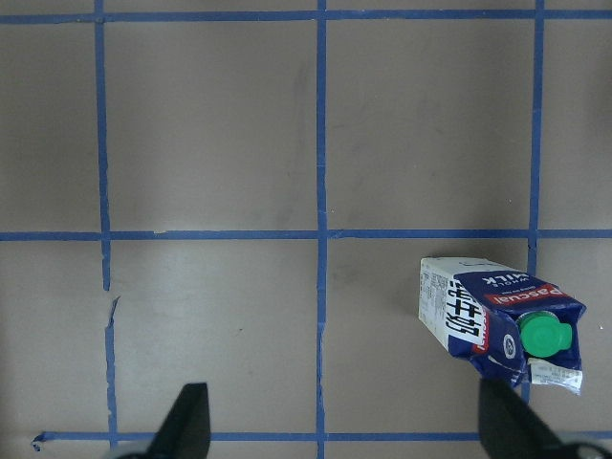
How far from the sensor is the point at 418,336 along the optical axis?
1.659ft

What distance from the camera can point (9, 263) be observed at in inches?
19.68

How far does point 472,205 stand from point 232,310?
0.293 meters

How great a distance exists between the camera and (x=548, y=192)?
1.606 feet

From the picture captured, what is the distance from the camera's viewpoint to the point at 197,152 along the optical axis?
487 millimetres

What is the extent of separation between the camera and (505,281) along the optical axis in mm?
364

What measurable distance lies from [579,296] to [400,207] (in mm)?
227

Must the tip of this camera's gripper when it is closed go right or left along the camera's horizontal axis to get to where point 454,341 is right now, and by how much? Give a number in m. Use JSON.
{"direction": "right", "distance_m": 0.117}

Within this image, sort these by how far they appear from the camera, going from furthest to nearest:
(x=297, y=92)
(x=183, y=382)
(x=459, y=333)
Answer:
(x=183, y=382)
(x=297, y=92)
(x=459, y=333)

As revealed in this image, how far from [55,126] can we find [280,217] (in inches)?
10.46

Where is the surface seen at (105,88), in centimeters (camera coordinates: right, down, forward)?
(-21.9, -15.5, 48.2)

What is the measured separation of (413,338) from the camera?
50.6 cm

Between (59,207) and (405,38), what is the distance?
16.61 inches

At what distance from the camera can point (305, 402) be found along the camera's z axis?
513mm

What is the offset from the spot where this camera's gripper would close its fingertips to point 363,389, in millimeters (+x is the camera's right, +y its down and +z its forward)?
(53, 125, 351)

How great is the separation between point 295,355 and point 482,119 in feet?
1.098

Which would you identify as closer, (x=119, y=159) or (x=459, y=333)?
(x=459, y=333)

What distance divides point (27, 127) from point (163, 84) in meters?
0.159

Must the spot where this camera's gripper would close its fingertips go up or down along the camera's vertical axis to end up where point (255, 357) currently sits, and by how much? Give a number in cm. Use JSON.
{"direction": "down", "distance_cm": 8.7}

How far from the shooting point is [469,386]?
0.511 m

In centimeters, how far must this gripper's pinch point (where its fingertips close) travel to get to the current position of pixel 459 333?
25.2

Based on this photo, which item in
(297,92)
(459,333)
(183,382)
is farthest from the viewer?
(183,382)

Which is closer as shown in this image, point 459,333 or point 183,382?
point 459,333

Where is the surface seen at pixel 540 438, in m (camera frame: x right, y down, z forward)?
(0.058, 0.052, 0.110)

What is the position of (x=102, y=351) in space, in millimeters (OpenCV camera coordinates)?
(-234, 138, 508)

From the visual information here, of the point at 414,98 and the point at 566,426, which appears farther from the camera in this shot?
the point at 566,426

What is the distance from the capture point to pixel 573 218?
0.492 m
